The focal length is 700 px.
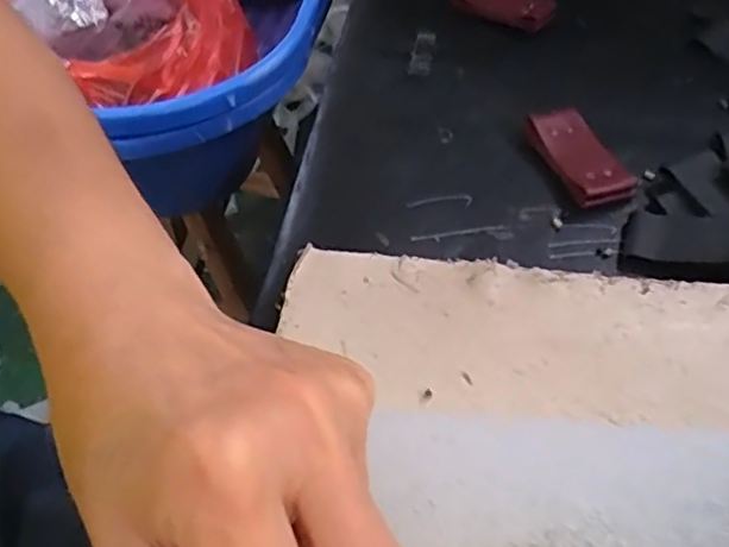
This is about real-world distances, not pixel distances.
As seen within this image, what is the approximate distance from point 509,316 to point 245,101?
0.838 feet

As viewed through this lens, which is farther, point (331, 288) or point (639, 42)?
point (639, 42)

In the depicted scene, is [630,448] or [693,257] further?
[693,257]

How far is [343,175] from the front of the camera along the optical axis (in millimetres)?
417

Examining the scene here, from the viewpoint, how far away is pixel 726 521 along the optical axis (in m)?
0.202

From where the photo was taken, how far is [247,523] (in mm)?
139

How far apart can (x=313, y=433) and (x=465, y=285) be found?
143 mm

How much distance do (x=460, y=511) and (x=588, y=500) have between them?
37mm

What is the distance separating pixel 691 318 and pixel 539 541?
12.2cm

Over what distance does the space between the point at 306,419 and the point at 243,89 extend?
0.333 metres

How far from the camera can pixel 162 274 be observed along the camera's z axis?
20.5 cm

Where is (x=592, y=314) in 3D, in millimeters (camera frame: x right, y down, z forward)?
(88, 16, 275)

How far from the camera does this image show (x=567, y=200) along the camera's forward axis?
34.1 cm

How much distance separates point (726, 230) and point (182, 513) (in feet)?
0.894

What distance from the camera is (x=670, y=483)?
21.0 centimetres

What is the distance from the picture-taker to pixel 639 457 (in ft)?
0.713

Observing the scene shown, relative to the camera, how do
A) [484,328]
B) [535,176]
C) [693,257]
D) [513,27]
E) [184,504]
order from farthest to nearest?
[513,27], [535,176], [693,257], [484,328], [184,504]

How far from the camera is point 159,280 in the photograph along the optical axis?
0.203 m

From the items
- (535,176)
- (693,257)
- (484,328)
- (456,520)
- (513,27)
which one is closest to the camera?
(456,520)

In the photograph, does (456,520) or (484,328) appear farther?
(484,328)

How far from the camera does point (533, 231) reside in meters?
0.336

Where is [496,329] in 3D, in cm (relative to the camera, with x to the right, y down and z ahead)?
(5.0, 2.2, 26.9)

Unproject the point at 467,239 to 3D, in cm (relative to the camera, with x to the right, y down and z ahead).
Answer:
(4.9, -1.6, 33.6)
